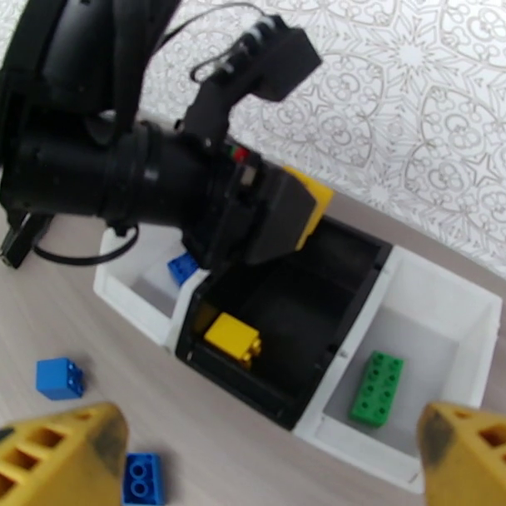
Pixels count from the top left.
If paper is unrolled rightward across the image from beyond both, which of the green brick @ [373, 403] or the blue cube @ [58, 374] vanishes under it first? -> the blue cube
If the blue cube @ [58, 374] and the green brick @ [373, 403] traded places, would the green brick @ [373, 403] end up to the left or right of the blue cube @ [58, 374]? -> left
